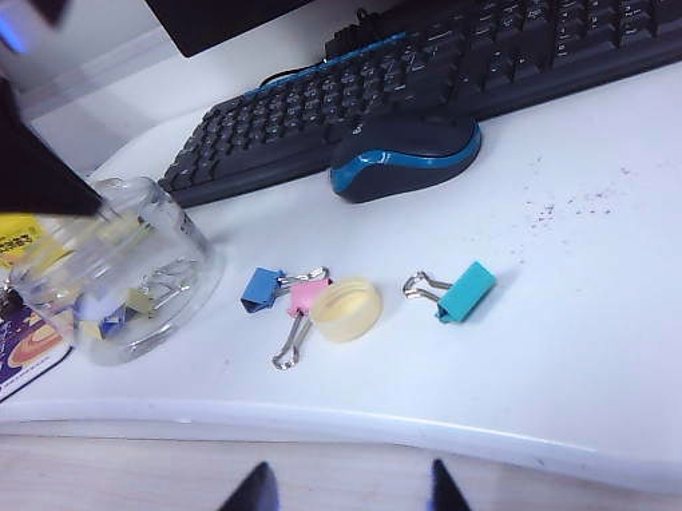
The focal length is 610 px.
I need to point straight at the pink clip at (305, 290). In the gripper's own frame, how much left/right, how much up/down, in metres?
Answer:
left: 0.050 metres, down: 0.106 metres
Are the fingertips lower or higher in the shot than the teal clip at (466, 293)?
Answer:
lower
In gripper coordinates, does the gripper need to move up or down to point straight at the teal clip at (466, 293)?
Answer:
down
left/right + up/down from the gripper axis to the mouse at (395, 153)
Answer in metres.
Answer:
left: 0.007 metres, down: 0.061 metres
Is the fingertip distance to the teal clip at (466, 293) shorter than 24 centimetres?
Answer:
yes
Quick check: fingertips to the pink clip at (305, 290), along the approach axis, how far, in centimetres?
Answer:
approx. 18.5 centimetres
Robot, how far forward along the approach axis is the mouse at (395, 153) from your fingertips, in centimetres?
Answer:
approx. 25.6 centimetres
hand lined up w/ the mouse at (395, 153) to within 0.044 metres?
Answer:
no
